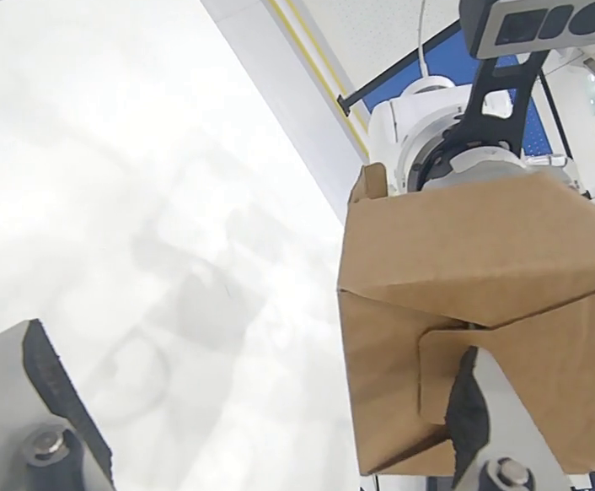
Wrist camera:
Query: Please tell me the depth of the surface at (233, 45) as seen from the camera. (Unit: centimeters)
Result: Close to 213.1 centimeters.
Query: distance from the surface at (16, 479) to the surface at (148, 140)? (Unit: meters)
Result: Estimated: 0.377 meters.
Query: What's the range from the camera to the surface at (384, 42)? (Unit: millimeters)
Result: Roughly 2861 millimeters.
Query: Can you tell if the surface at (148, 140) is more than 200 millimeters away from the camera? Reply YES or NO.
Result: YES
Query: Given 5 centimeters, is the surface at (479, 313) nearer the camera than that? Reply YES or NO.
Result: NO
